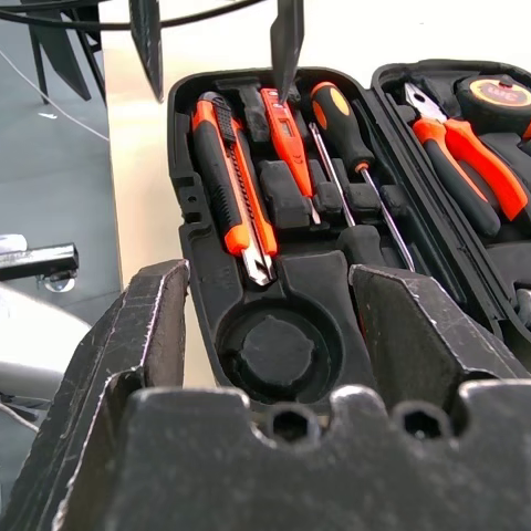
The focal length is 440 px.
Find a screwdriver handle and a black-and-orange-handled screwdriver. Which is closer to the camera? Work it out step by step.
Screwdriver handle: pixel (336, 118), depth ≈ 29.6 cm
Black-and-orange-handled screwdriver: pixel (226, 165), depth ≈ 26.0 cm
Comparison: 26.0 < 29.6
Answer: black-and-orange-handled screwdriver
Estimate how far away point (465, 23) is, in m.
0.455
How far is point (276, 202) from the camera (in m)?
0.250
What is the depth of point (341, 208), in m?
0.252
